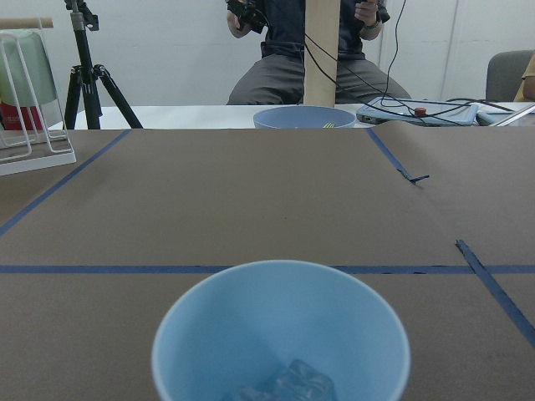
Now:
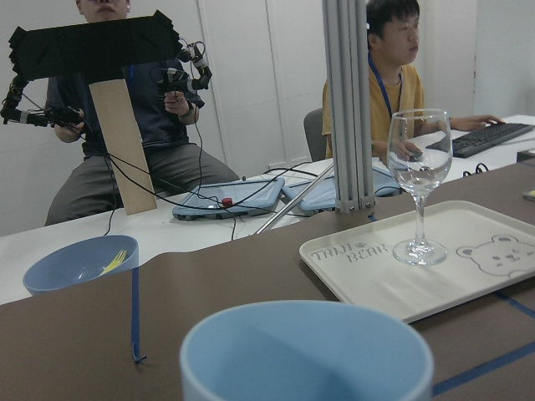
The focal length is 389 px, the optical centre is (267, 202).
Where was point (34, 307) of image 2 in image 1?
[280, 135]
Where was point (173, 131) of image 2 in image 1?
[351, 44]
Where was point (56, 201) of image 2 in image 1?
[238, 86]
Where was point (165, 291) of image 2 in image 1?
[410, 146]
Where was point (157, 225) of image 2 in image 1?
hidden
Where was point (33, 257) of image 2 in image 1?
[226, 123]
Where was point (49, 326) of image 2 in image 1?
[303, 147]
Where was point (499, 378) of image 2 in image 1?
out of view
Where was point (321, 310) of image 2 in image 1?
out of view
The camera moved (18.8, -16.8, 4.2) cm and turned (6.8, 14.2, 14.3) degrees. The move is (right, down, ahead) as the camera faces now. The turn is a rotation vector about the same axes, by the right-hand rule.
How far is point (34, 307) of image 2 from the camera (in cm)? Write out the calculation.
Same point in image 1: (280, 135)
Lens distortion: small
With the camera's turn undone = (280, 135) rotated by (-6.8, -14.2, -14.3) degrees = (172, 191)
Shift in x = 172 - 34 = 138 px
Pixels from centre = 172 - 267 = -95 px
Depth = (focal length * move right - pixels from centre * move ahead) / shift = (389 * 18.8 - (-95) * 4.2) / 138 = (7313.2 - (-399)) / 138 = 7712.2 / 138 = 55.9 cm
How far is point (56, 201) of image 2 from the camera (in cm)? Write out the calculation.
Same point in image 1: (238, 86)
Lens distortion: small
With the camera's turn undone = (238, 86) rotated by (-6.8, -14.2, -14.3) degrees = (117, 153)
Shift in x = 117 - 56 = 61 px
Pixels from centre = 117 - 267 = -150 px
Depth = (focal length * move right - pixels from centre * move ahead) / shift = (389 * 18.8 - (-150) * 4.2) / 61 = (7313.2 - (-630)) / 61 = 7943.2 / 61 = 130.2 cm
